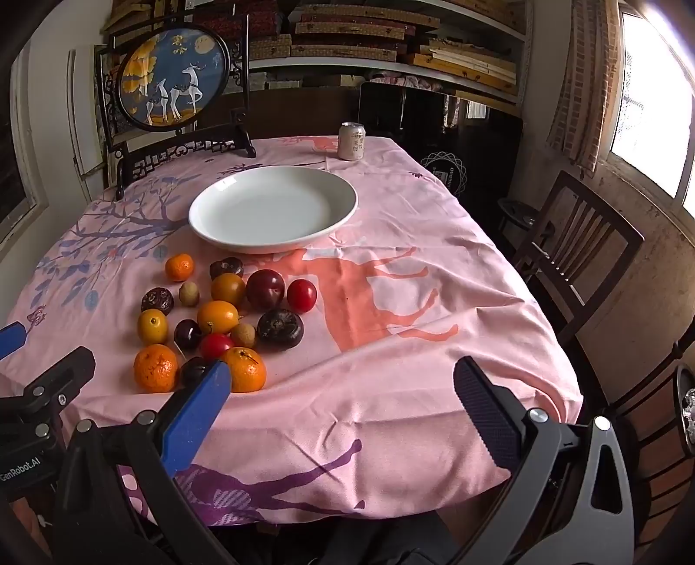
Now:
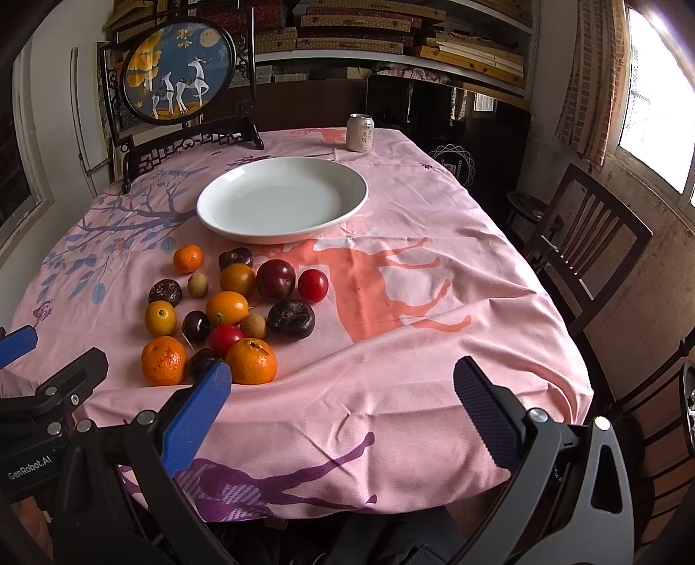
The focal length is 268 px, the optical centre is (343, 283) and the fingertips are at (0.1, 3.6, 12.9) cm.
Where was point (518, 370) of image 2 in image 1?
[505, 378]
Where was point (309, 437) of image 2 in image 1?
[297, 444]
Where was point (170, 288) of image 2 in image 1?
[162, 297]
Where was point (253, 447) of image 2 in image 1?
[242, 454]
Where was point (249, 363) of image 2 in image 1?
[238, 372]
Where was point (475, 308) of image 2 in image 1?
[462, 317]
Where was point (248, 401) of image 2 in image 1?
[238, 408]
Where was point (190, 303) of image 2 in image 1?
[182, 312]
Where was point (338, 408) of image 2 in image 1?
[325, 416]
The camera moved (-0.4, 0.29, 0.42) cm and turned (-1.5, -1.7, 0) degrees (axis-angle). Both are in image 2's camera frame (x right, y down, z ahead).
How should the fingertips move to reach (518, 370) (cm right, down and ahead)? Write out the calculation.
Match in image 1: (505, 378)
Lens distortion: too large to triangulate
Estimated depth ≈ 20.1 cm
Right of the camera ≈ 16.3 cm
Down from the camera ≈ 8.1 cm
Offset = (right, down, depth) − fingertips = (16.3, 8.1, 20.1) − (0.1, 3.6, 12.9) = (16.2, 4.5, 7.2) cm
Would the fingertips close on that exact spot? no
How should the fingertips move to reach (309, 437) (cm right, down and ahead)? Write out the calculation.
Match in image 1: (297, 444)
Lens distortion: too large to triangulate
Estimated depth ≈ 15.8 cm
Right of the camera ≈ -2.3 cm
Down from the camera ≈ 10.4 cm
Offset = (right, down, depth) − fingertips = (-2.3, 10.4, 15.8) − (0.1, 3.6, 12.9) = (-2.4, 6.8, 2.9) cm
Would the fingertips close on that exact spot? no
